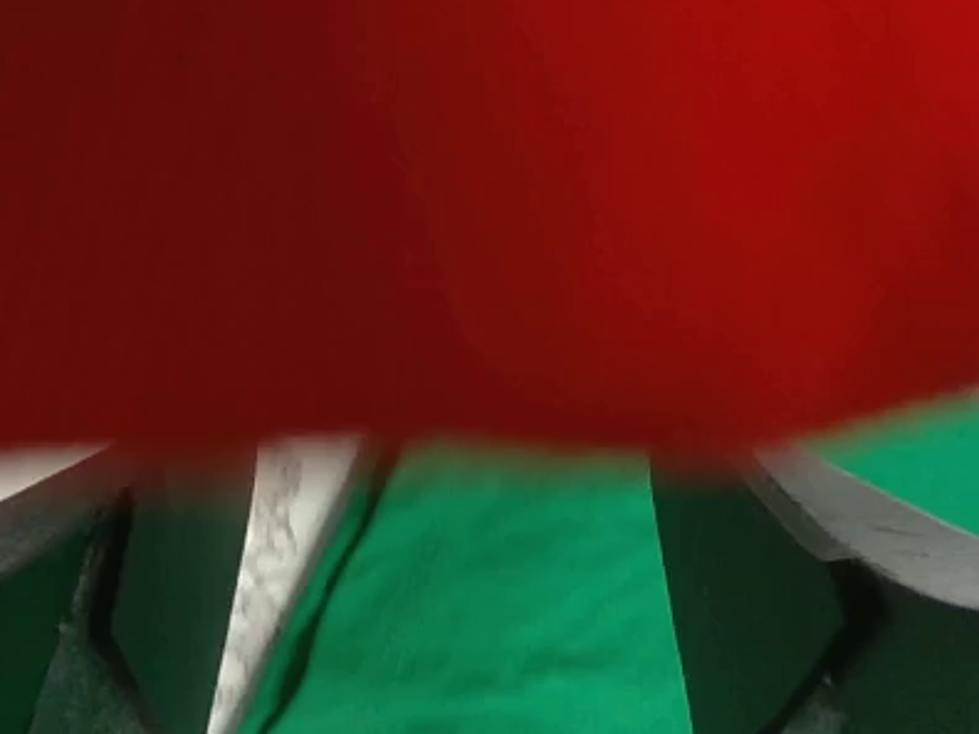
The distance separating the green cloth seen at (475, 700) from the fingertips is 8.7 cm.
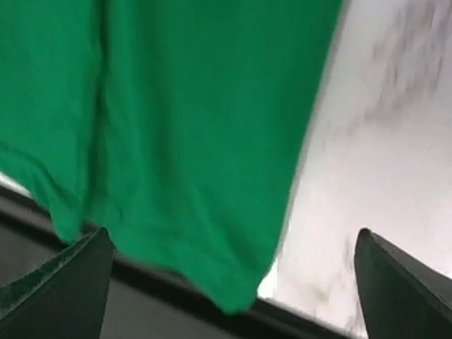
The distance separating the green cloth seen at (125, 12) from the fingertips is 10.3 cm.
